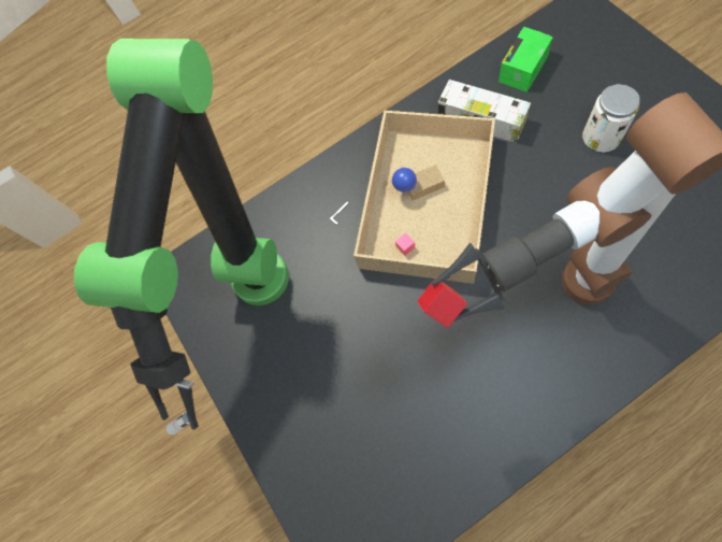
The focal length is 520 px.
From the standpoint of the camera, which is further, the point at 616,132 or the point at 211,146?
the point at 616,132

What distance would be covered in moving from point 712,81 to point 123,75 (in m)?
1.292

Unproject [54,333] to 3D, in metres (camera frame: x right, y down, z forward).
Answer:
(-1.331, 0.273, 2.256)

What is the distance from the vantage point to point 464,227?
1.177 metres

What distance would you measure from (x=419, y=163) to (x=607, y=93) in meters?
0.431

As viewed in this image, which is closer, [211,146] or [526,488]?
[211,146]

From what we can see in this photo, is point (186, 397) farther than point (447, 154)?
No

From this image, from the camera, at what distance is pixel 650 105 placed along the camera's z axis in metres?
1.227

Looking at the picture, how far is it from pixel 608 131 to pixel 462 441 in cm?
73.5

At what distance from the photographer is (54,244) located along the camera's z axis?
242.4cm

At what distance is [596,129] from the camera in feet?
3.748

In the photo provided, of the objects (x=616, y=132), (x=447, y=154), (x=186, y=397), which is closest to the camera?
(x=186, y=397)

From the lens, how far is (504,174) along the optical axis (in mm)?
1214

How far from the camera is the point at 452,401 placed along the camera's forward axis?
1.046 m

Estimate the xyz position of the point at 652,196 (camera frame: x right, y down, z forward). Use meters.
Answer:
(0.377, -0.096, 0.662)

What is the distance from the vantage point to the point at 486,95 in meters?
1.220

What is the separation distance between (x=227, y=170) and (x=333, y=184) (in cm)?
40.8

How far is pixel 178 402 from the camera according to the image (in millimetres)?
2070

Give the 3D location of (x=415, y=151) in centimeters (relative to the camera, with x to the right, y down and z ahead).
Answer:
(13.4, -29.4, 126.7)

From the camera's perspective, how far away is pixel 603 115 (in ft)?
3.607

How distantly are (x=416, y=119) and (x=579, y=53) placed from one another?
18.55 inches

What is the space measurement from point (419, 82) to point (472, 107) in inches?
53.78

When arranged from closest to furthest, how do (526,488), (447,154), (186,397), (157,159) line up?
(157,159), (186,397), (447,154), (526,488)
